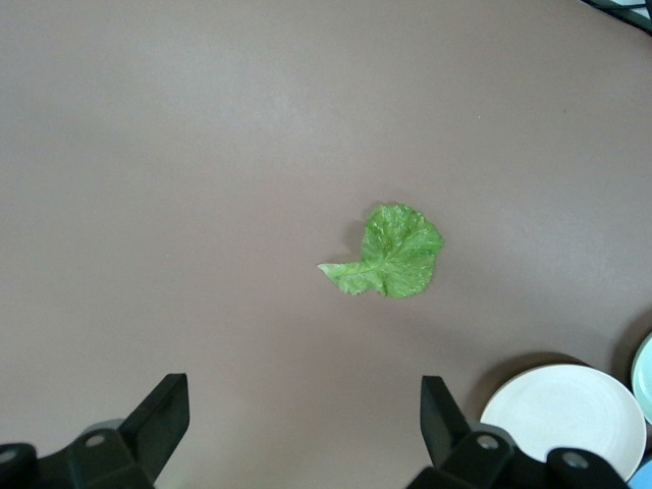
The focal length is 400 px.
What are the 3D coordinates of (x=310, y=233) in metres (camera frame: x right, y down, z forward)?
(-0.027, -0.021, 0.556)

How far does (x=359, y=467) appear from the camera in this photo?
2.015 feet

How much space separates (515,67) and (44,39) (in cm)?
63.1

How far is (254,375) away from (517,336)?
39.0cm

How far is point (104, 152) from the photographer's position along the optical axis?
0.56 meters

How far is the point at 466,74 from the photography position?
1.650 feet

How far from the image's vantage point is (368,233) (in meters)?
0.54

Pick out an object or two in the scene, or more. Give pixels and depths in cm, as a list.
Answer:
- lettuce (392, 254): 54.1 cm
- beige-pink plate (565, 418): 56.2 cm

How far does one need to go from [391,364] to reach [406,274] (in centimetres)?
14.1

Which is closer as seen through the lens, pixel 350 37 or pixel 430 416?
pixel 430 416

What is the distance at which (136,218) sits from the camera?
0.57m

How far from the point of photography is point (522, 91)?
1.643ft

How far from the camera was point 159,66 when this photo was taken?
0.53m

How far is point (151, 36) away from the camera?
525 millimetres

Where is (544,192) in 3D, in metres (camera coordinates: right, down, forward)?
(0.286, -0.076, 0.521)

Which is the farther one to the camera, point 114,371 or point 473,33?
point 114,371

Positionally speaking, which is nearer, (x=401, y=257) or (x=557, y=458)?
(x=557, y=458)

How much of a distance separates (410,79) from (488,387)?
445mm
